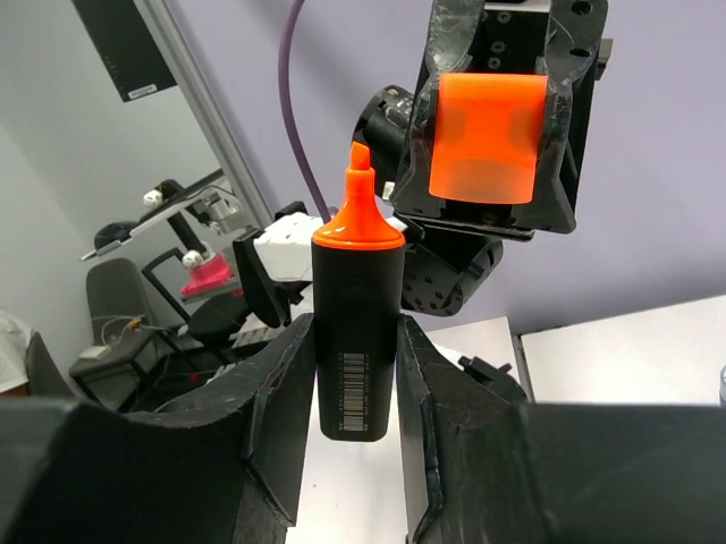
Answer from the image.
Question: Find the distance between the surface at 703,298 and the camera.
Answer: 25.8 in.

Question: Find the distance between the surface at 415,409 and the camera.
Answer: 2.9 in.

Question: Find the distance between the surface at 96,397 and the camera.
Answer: 90.0 in.

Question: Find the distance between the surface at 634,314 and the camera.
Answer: 25.1 in.

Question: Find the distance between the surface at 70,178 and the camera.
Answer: 89.5 in.

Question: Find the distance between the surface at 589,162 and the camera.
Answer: 23.4 in.

